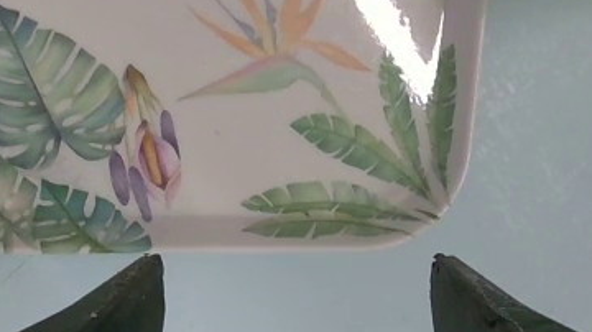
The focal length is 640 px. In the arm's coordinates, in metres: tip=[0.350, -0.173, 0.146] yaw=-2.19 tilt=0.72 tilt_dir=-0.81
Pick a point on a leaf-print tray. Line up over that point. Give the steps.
Leaf-print tray: at (81, 23)
Spot straight below the gripper: (250, 183)
Error right in the image ≈ -0.066 m
Error up in the image ≈ 0.066 m
Image right, in the arm's axes = (cos(yaw), sin(yaw)) = (cos(-2.19), sin(-2.19)) = (-0.580, -0.814)
Image up, in the arm's axes = (-sin(yaw), cos(yaw)) = (0.814, -0.580)
Move = error right × image right + error up × image up = -0.066 × (-0.580, -0.814) + 0.066 × (0.814, -0.580) = (0.092, 0.015) m
Goal = tip + move = (0.350, -0.173) + (0.092, 0.015) = (0.442, -0.158) m
Distance to move = √(0.092² + 0.015²) = 0.093 m
Lined up before the move (within 0.02 m)? 0.093 ≥ 0.02, so no
